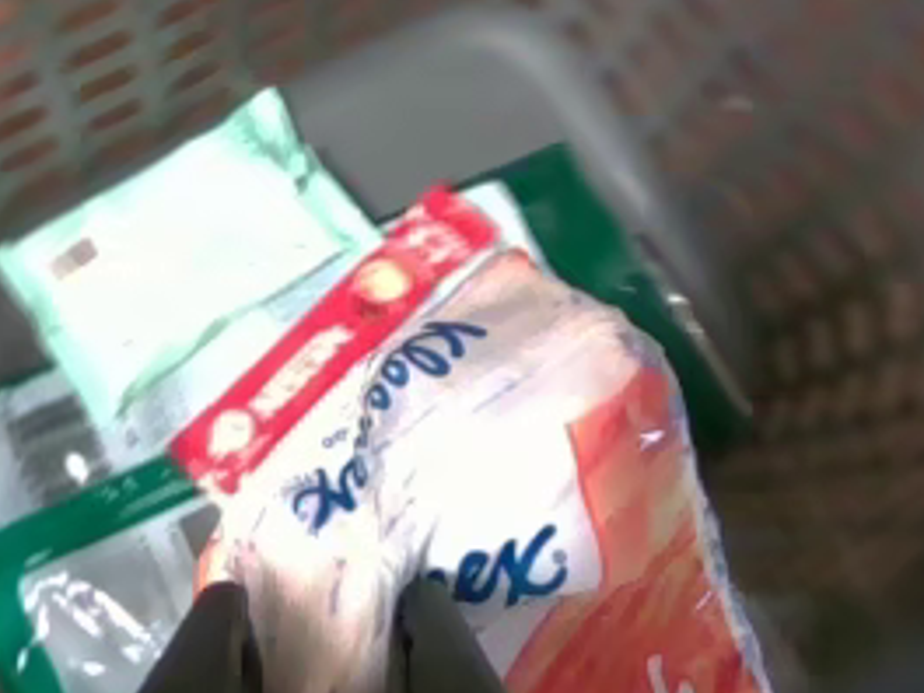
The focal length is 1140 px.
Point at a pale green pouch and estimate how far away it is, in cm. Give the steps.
Location: (159, 260)
Edges: (42, 344), (317, 158)
Apparent size = √((317 - 42)² + (344 - 158)²) = 332 px
Actual size ≈ 13.4 cm
Distance = focal length · actual size / apparent size = 1140 · 13.4 / 332 = 46.0 cm
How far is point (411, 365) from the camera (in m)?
0.102
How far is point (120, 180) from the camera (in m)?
0.469
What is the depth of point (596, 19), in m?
0.485
